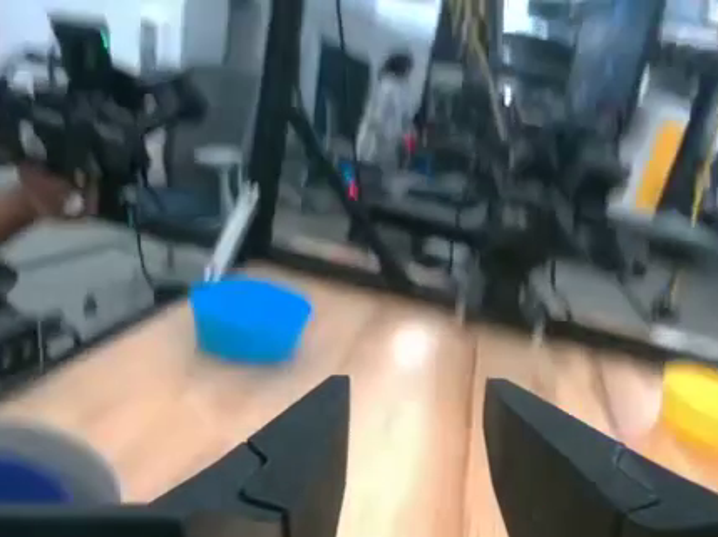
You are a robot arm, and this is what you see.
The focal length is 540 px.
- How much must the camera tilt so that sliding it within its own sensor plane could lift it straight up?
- approximately 17 degrees
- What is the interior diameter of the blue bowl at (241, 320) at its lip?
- approximately 0.10 metres
